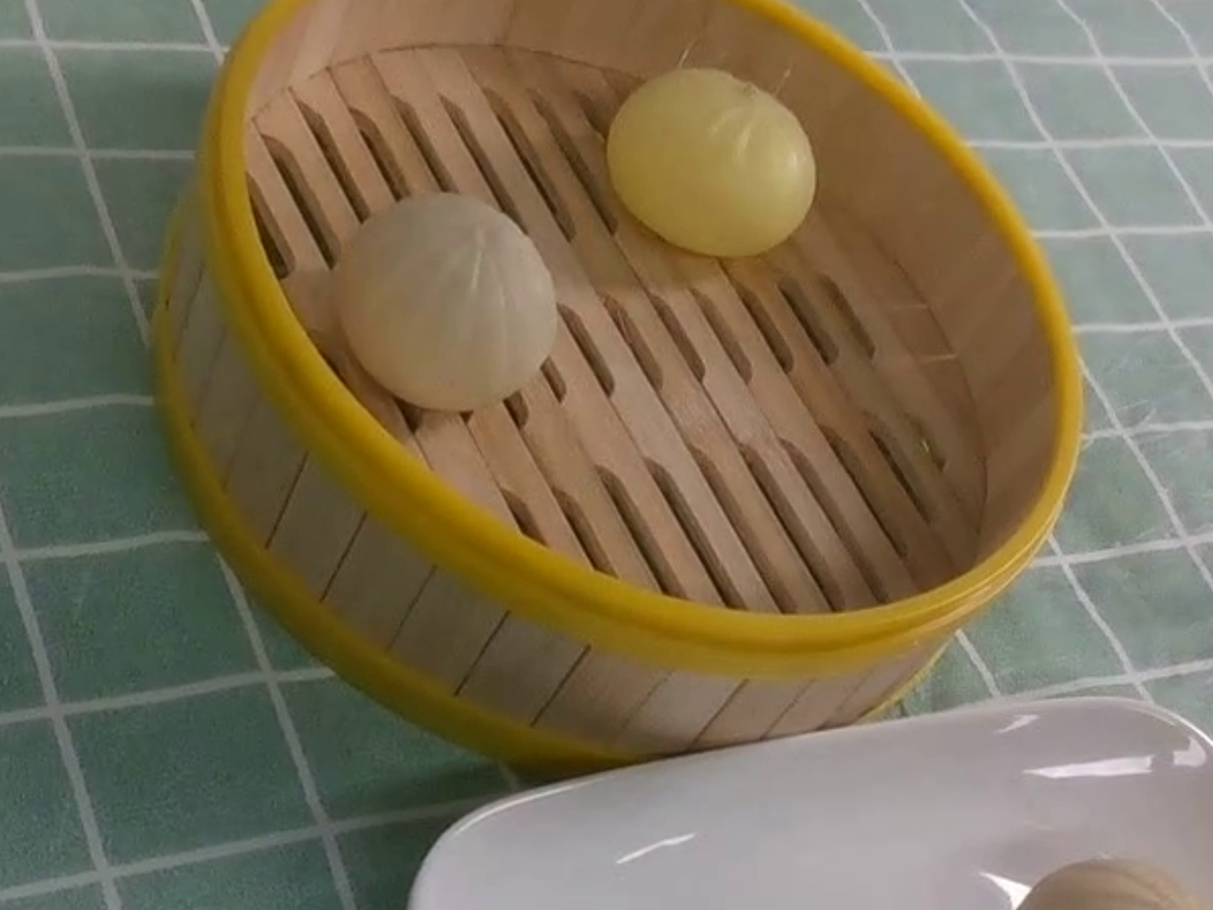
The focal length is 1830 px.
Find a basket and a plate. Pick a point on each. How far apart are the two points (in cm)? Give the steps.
Basket: pixel (815, 431), depth ≈ 47.6 cm
Plate: pixel (671, 908), depth ≈ 40.8 cm
Offset in the image plane ≈ 12.4 cm
Depth offset = 47.6 - 40.8 = 6.8 cm
Straight-line distance = sqrt(offset in the image plane^2 + depth offset^2) = sqrt(12.4^2 + 6.8^2) = 14.1 cm
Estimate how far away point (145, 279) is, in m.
0.465
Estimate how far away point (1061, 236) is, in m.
0.611
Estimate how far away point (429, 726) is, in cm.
41.8
